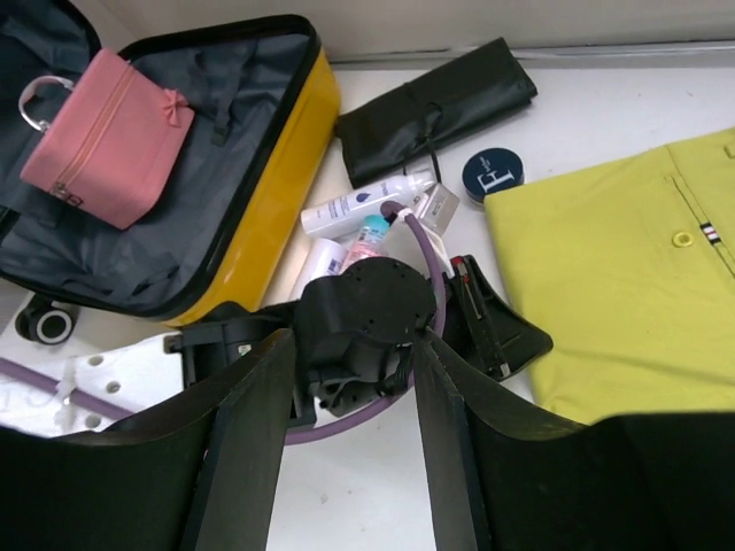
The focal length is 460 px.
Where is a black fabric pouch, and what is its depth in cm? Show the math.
Pixel: (484, 85)
Edges: (343, 156), (522, 68)
Span in pixels = sqrt((522 - 343)^2 + (156 - 68)^2) = 199 px
Physical span: about 22.8 cm
Distance from the camera = focal length * physical span / span in pixels = 460 * 22.8 / 199 = 52.7 cm
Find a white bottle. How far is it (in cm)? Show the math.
Pixel: (338, 217)
Edges: (304, 230), (433, 179)
Span in pixels = sqrt((433 - 304)^2 + (230 - 179)^2) = 139 px
Physical span: about 15.6 cm
Distance from the camera = focal length * physical span / span in pixels = 460 * 15.6 / 139 = 51.6 cm
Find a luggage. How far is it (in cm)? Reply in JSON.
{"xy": [269, 80], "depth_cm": 63.1}
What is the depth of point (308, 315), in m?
0.24
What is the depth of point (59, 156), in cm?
54.0
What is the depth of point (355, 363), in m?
0.25
